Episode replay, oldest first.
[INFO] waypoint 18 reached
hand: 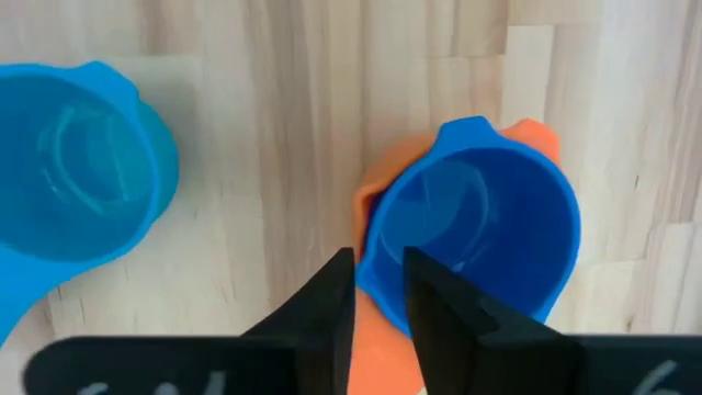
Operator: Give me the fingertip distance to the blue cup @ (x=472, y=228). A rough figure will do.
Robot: 54 mm
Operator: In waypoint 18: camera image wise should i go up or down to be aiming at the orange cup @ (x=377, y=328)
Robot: down
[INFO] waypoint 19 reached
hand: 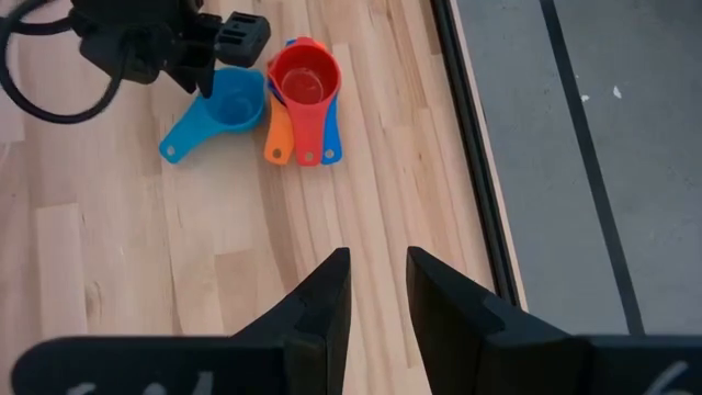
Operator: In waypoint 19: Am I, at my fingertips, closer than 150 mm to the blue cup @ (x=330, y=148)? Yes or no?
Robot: no
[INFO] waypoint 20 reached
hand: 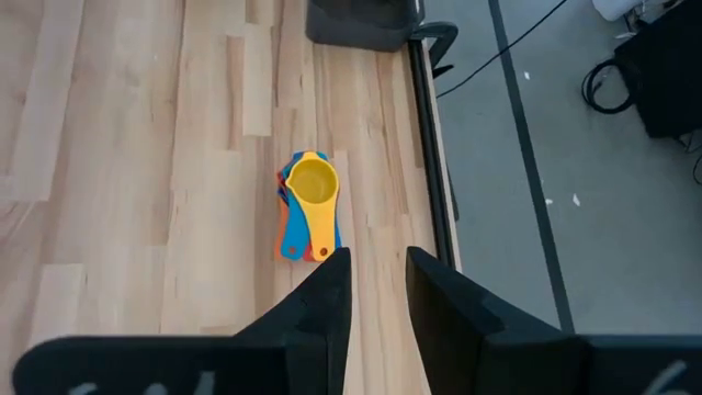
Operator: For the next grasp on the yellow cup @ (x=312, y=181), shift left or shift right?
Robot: left
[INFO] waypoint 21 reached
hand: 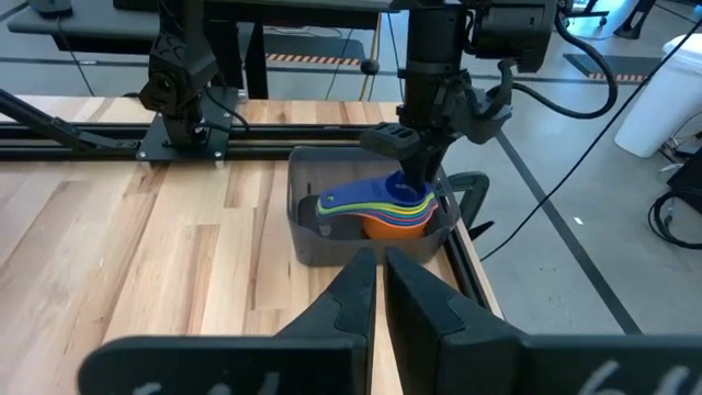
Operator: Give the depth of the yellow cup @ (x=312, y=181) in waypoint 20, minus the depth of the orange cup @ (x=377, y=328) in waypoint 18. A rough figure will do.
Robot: 355 mm
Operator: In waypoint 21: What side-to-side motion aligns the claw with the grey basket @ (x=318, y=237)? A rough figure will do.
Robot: 42 mm left
